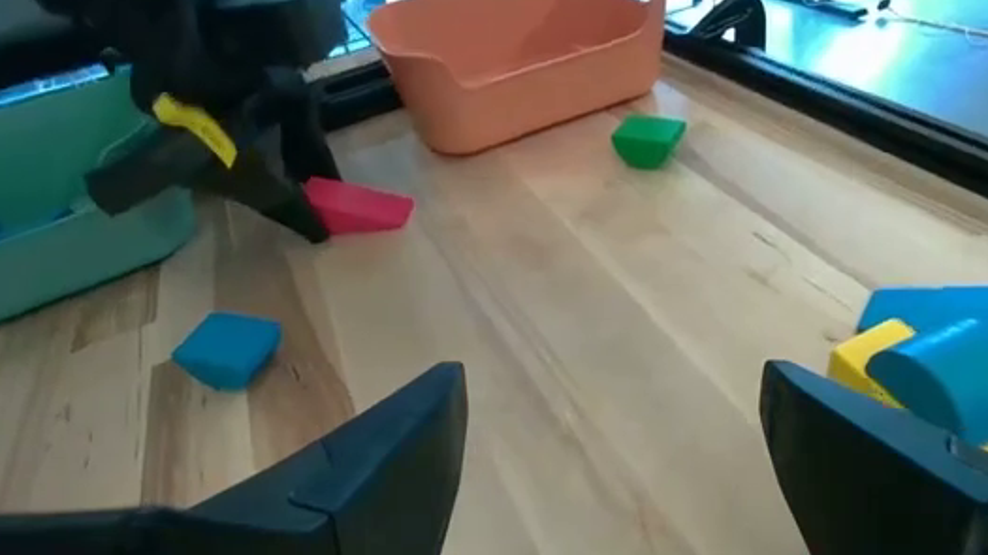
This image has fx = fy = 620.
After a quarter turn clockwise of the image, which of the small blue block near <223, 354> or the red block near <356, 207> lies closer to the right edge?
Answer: The red block.
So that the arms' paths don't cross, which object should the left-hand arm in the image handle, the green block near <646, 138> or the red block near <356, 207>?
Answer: The red block.
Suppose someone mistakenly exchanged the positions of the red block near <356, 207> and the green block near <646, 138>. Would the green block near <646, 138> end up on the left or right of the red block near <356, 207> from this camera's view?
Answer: Left.
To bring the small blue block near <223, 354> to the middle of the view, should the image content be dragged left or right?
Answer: Right.
